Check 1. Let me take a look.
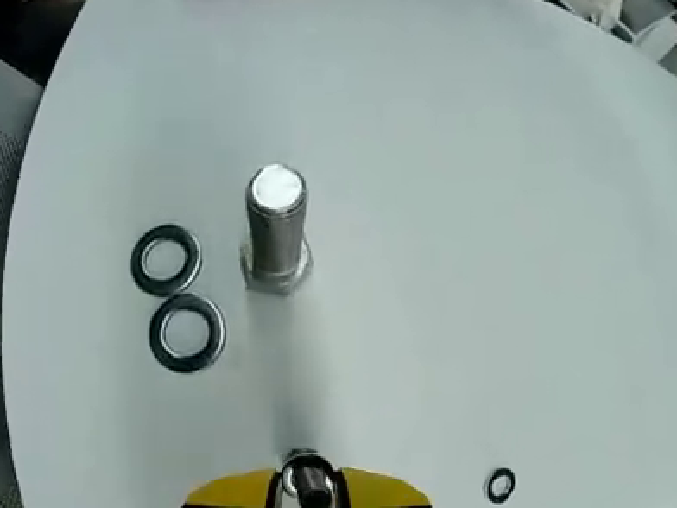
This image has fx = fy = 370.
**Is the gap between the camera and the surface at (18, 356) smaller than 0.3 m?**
Yes.

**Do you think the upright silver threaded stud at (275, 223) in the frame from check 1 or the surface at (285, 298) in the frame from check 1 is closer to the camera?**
The upright silver threaded stud at (275, 223) in the frame from check 1.

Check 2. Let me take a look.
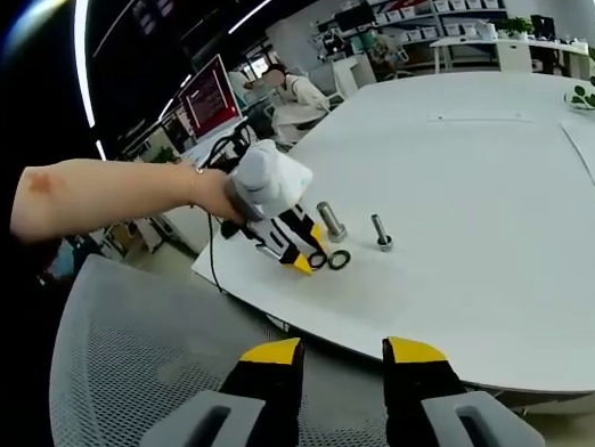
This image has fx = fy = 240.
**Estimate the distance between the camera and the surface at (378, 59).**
Around 3.509 m.

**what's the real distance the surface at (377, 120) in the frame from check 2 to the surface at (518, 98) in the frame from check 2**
Around 0.479 m.

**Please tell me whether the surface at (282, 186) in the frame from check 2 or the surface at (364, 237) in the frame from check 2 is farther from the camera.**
The surface at (364, 237) in the frame from check 2.

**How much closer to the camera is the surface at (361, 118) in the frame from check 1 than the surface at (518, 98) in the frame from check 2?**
0.202 m.

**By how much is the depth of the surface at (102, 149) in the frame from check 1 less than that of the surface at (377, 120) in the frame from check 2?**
0.492 m.

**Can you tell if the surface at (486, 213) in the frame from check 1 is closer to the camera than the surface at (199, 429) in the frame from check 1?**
No.

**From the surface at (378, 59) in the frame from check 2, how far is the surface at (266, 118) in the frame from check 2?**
Around 2.500 m.

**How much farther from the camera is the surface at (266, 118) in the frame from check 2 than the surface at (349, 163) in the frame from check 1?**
2.807 m.

